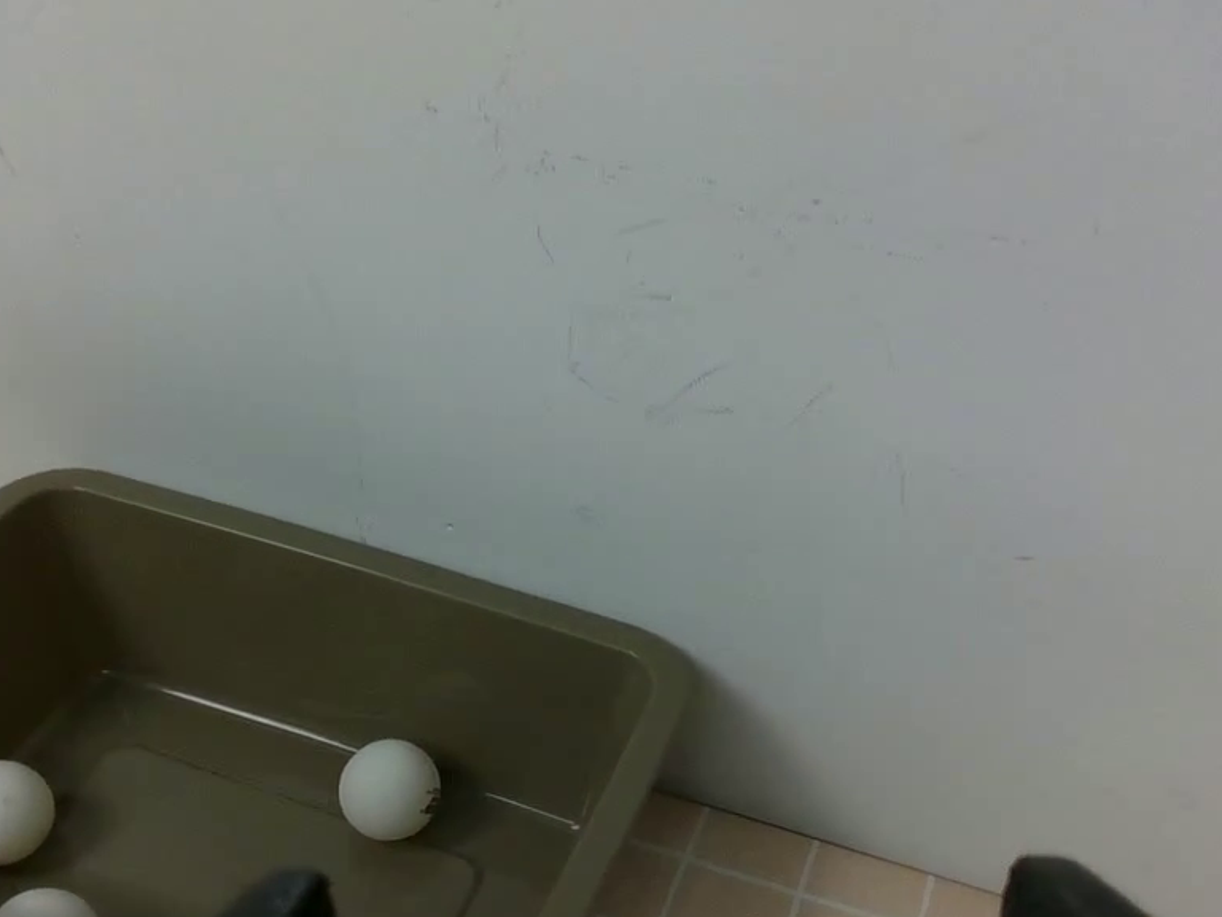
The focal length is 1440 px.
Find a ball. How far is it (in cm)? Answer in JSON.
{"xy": [392, 772], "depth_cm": 56.7}
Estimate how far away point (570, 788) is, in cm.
59.1
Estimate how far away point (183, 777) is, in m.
0.60
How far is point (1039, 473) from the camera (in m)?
0.46
